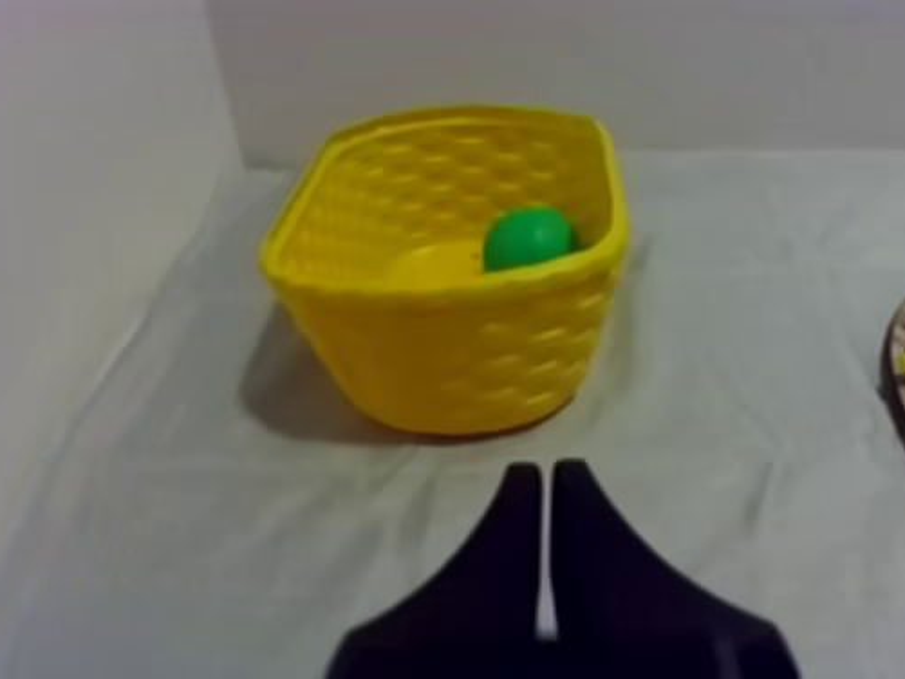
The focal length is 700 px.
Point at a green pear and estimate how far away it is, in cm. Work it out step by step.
Location: (528, 237)
Edge pixels: (484, 244), (572, 228)
Size in the image = √((572 − 484)² + (244 − 228)²) = 89 px
True size ≈ 5.9 cm
Depth = focal length × true size / size in the image = 700 × 5.9 / 89 = 46.4 cm
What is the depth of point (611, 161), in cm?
39.4
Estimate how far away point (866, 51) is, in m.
0.595
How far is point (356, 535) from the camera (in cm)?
34.1
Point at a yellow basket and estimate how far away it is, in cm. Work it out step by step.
Location: (443, 325)
Edge pixels: (264, 270), (624, 270)
Size in the image = 624 − 264 = 360 px
True size ≈ 18.1 cm
Depth = focal length × true size / size in the image = 700 × 18.1 / 360 = 35.2 cm
